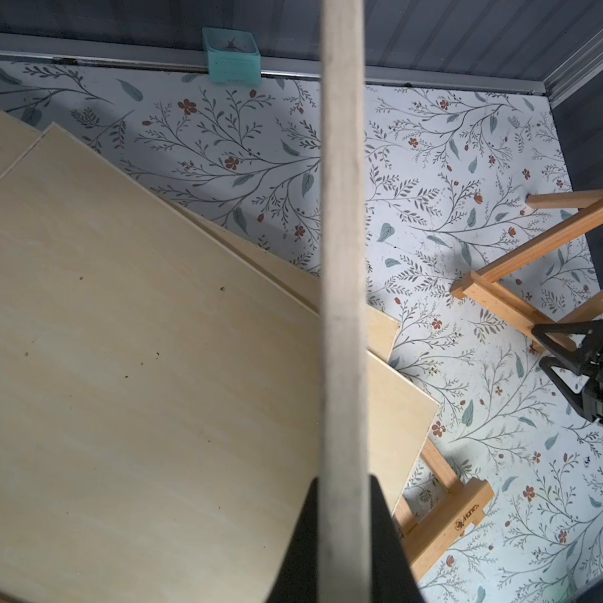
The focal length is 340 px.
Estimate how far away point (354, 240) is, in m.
0.064
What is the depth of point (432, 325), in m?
0.452
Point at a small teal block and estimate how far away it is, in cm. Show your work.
Position in the image: (232, 53)
Opposite edges: (206, 56), (260, 56)
Size in the image = 260 - 206 = 54 px
Physical size: about 5.8 cm
Depth = focal length * physical size / size in the image = 340 * 5.8 / 54 = 36.5 cm
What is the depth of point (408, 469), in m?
0.330
